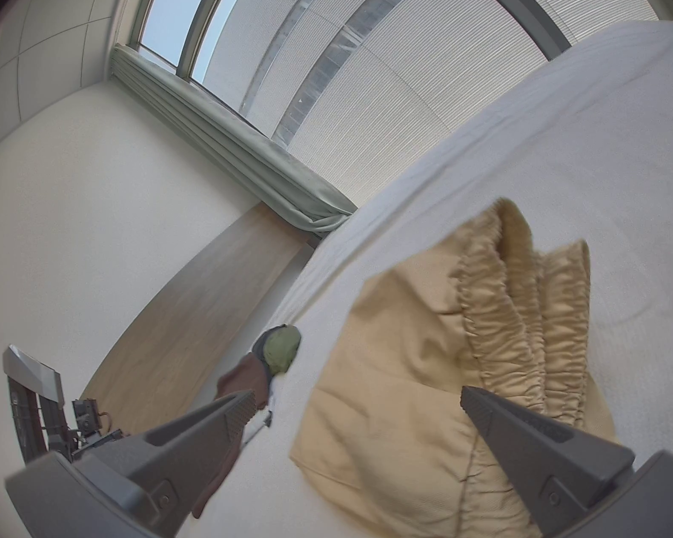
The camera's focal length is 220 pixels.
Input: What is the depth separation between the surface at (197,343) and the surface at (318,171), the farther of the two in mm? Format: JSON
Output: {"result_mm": 435}
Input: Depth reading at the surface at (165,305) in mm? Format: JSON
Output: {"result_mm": 822}
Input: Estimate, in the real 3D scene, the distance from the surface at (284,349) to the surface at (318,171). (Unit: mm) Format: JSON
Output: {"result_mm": 1108}
